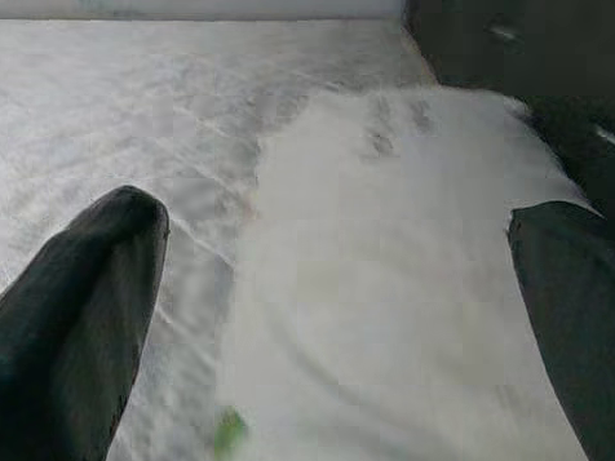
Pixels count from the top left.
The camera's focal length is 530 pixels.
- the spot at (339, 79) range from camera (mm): 1023
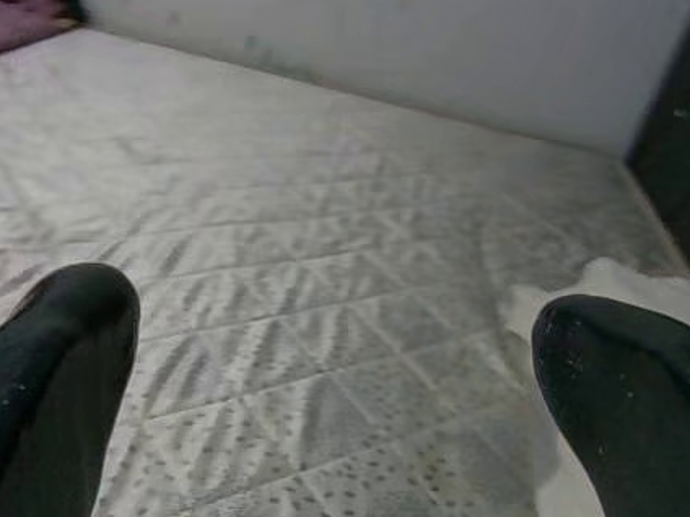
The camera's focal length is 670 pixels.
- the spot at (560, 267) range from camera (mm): 986
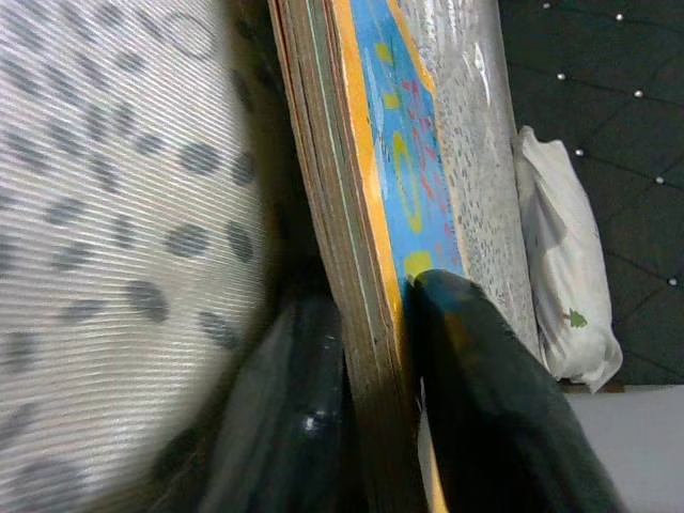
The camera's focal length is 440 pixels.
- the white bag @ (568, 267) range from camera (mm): 1029
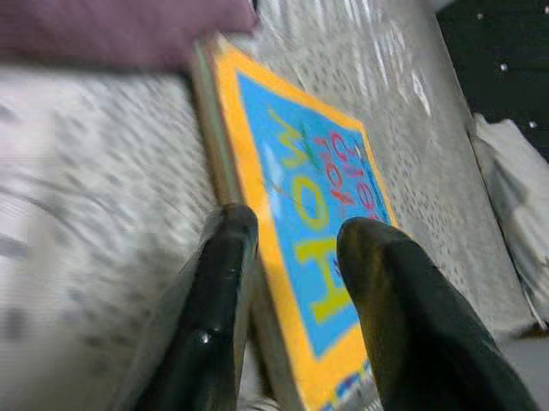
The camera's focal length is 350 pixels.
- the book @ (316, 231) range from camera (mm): 177
